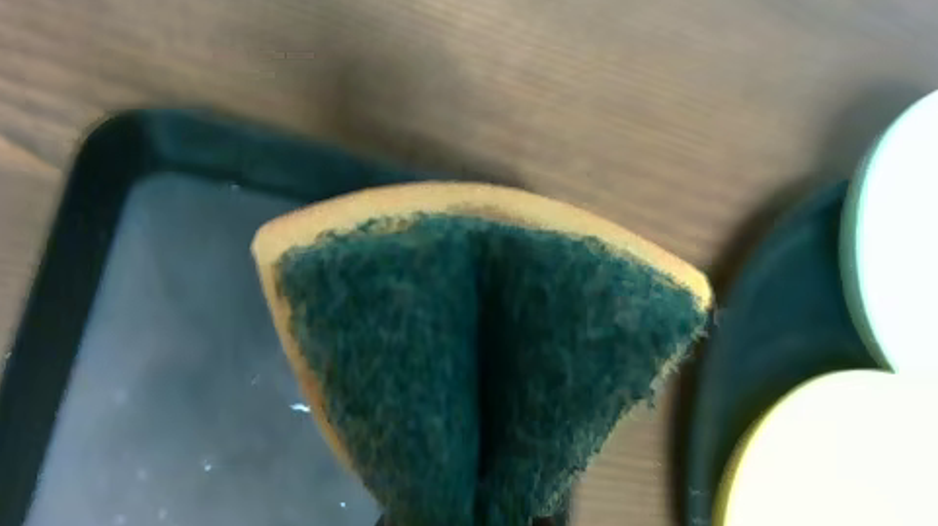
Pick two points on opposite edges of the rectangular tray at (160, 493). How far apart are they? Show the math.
Physical size ≈ 10.7 cm
Edges: (12, 345), (324, 446)
Apparent size = sqrt((324 - 12)^2 + (446 - 345)^2) = 328 px
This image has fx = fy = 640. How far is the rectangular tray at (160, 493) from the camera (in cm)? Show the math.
Depth = focal length * physical size / apparent size = 640 * 10.7 / 328 = 20.9 cm
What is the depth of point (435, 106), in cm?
28.8
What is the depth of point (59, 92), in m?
0.238
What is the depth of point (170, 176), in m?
0.243
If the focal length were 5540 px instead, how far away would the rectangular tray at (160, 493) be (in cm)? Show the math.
Depth = focal length * physical size / apparent size = 5540 * 10.7 / 328 = 180.7 cm
